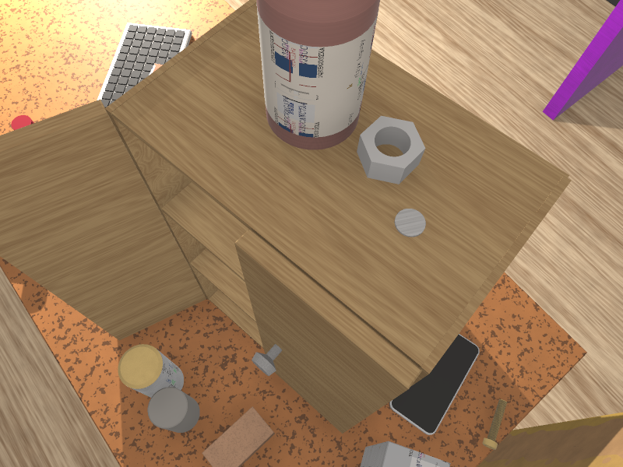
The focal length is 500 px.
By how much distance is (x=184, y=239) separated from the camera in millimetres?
576

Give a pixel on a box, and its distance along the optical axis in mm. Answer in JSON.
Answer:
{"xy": [239, 441], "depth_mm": 652}

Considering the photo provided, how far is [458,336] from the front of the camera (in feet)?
2.45

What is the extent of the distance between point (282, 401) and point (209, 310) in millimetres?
175

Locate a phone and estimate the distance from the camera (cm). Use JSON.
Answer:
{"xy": [437, 387], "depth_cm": 71.3}

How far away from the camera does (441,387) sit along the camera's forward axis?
0.71 meters

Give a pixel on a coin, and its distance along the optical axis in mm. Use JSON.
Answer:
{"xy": [410, 222], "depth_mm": 326}

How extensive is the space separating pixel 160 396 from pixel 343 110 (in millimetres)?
463

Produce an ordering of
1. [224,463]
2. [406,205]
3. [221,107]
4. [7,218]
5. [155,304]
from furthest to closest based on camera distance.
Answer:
1. [155,304]
2. [224,463]
3. [7,218]
4. [221,107]
5. [406,205]

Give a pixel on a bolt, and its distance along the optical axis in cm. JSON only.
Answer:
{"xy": [495, 426], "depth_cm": 68.8}

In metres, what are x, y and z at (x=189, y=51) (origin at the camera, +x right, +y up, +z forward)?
(-0.095, 0.142, 0.386)

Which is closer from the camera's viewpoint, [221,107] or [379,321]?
[379,321]

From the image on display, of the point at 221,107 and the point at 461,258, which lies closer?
the point at 461,258

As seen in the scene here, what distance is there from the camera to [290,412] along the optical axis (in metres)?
0.70

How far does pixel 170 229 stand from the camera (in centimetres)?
53.9

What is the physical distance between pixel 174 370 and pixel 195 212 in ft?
0.89

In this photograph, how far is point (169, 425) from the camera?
60.6cm

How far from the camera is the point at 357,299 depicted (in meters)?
0.30

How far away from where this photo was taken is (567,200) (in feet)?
5.31

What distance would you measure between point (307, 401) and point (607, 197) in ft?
4.58

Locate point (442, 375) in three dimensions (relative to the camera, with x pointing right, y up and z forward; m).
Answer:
(0.191, -0.207, 0.721)
